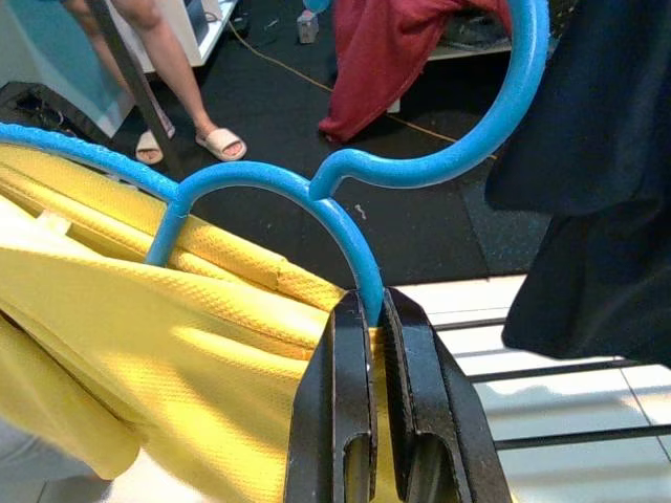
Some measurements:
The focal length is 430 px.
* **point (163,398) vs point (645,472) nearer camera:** point (163,398)
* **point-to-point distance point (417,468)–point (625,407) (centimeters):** 91.9
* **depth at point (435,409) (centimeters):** 7.0
